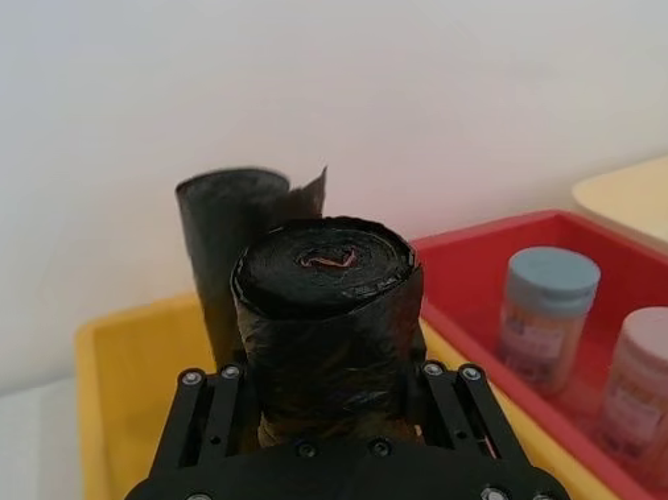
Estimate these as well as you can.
**Question:** Estimate how far from the lens the garbage bag located at (326,296) is.
**Answer:** Approximately 14 centimetres

**Question:** camera to the spot at pixel (0,247) distance pls
**Answer:** Approximately 32 centimetres

**Question:** For this image, determine the depth of the spot at pixel (547,312).
**Answer:** Approximately 31 centimetres

**Question:** As seen in the photo, which lies farther from the camera: the spot at pixel (255,73) or the spot at pixel (338,362)?
**Answer:** The spot at pixel (255,73)

**Question:** What's the depth of the spot at pixel (276,406) in this frame?
**Answer:** Approximately 15 centimetres

**Question:** What's the distance to the spot at pixel (252,461) from the camera position?
**Answer:** Approximately 12 centimetres

**Question:** What's the depth to the spot at pixel (54,308)?
**Answer:** Approximately 35 centimetres

